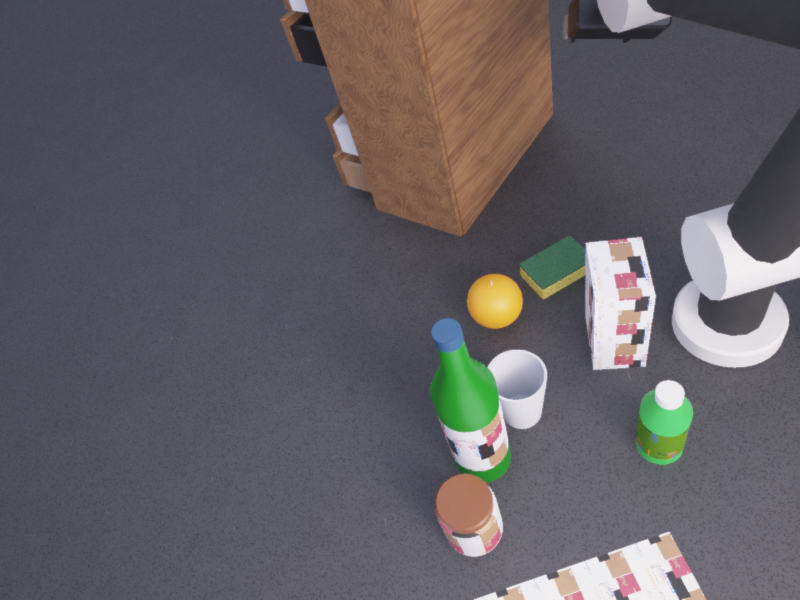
What depth does the camera see the bottle @ column 468, row 406 at?
(a) 129 inches
(b) 27 inches
(c) 13 inches
(d) 59 inches
=> b
What depth does the camera see the sponge @ column 554, row 267 at?
(a) 58 inches
(b) 39 inches
=> b
What depth does the camera see the spot at column 535, row 125 at?
(a) 27 inches
(b) 151 inches
(c) 48 inches
(d) 85 inches
=> c
What depth does the camera see the jar @ column 468, row 514 at?
(a) 15 inches
(b) 4 inches
(c) 8 inches
(d) 29 inches
=> d
